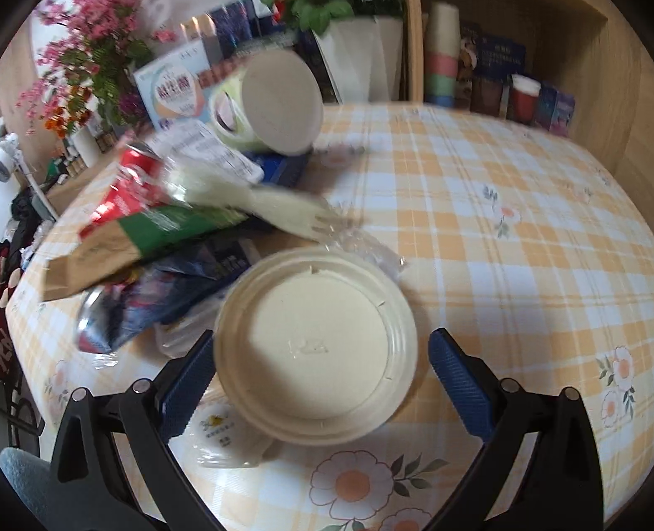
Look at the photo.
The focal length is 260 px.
Is pixel column 342, row 155 or is pixel column 266, row 302 the farther one from the camera? -> pixel column 342, row 155
From the camera, how far is pixel column 287, row 318, in inches? -> 4.8
Is pixel column 498, row 120 in excess of 6.8 inches from the lens? -> Yes.
